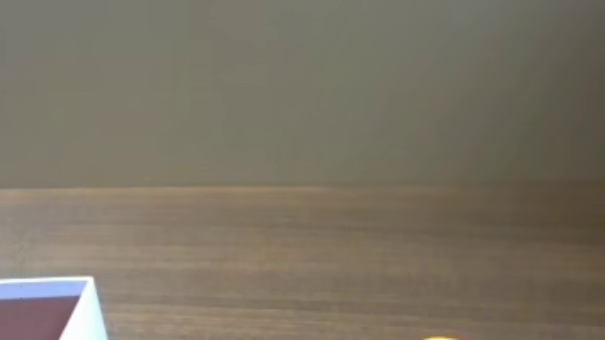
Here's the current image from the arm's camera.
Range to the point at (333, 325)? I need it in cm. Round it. Somewhere near 41 cm.
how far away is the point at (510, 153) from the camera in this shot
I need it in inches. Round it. I'd say 25 in.
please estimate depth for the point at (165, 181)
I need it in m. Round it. I'd say 0.65 m.
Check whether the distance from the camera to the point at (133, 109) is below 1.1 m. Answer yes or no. Yes.
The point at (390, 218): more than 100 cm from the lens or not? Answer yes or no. No.
